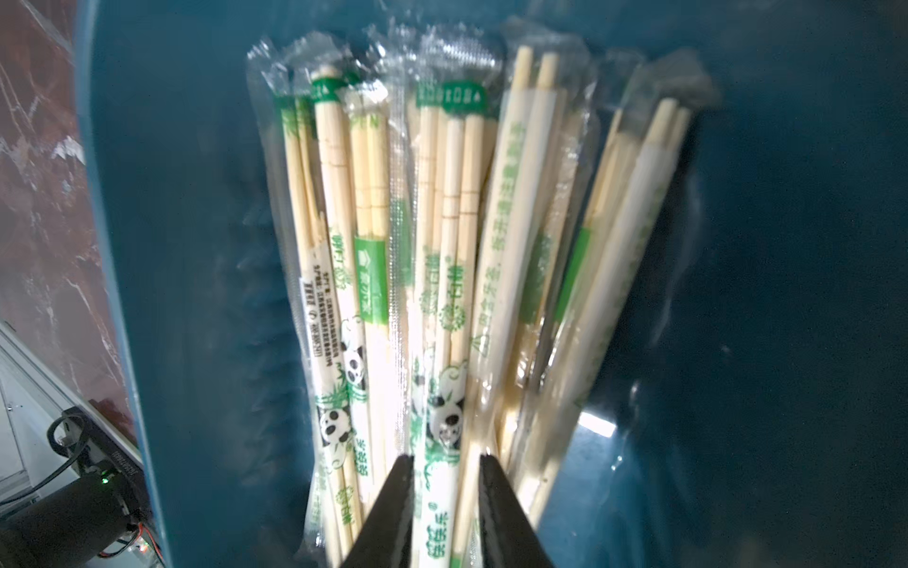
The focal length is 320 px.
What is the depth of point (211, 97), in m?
0.088
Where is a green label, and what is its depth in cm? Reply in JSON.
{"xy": [370, 249], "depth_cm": 10.0}
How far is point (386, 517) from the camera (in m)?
0.070
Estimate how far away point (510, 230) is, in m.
0.085
